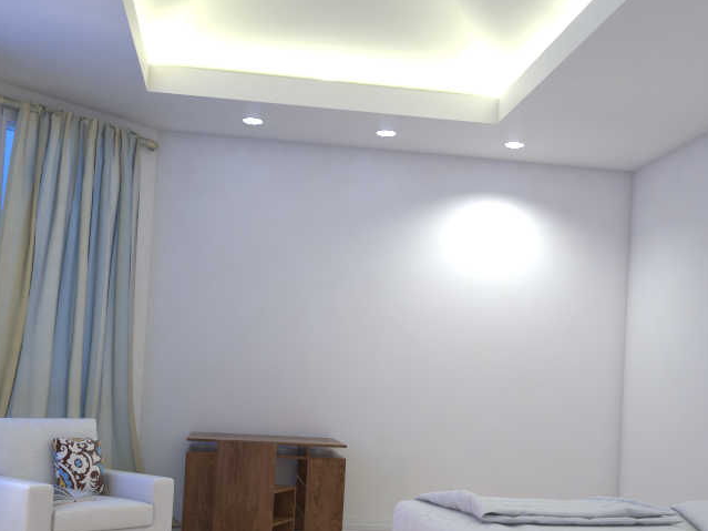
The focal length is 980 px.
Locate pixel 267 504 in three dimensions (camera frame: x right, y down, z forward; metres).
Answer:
(-0.46, 1.26, 5.10)

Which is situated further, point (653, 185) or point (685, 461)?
point (653, 185)

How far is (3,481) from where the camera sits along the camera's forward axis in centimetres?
410

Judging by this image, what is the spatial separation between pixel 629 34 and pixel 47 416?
3.67m

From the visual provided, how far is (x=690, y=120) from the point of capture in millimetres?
5492

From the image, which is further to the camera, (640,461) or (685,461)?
(640,461)

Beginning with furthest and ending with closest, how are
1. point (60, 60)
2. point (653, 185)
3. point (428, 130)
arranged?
point (653, 185), point (428, 130), point (60, 60)

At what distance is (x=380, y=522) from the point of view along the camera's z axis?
20.5 ft

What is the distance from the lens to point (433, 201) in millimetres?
6547

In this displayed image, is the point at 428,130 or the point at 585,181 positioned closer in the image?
the point at 428,130

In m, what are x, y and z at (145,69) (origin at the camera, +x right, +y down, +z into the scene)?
(-1.12, -1.04, 5.40)

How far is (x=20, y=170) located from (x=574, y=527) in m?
3.81

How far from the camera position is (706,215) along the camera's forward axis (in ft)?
18.5

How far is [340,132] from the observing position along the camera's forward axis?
20.2 ft

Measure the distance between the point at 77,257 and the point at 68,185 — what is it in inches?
16.2

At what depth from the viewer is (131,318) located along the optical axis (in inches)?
238

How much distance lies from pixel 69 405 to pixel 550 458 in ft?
10.2

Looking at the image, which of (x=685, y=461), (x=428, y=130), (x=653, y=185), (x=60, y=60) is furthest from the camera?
(x=653, y=185)

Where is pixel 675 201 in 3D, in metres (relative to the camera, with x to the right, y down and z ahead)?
(1.97, -0.39, 6.05)

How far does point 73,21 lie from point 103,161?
1.46 meters

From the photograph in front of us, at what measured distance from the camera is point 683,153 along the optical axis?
6009 millimetres

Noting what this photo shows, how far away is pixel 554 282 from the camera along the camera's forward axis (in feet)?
21.6

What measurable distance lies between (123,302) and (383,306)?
166 cm
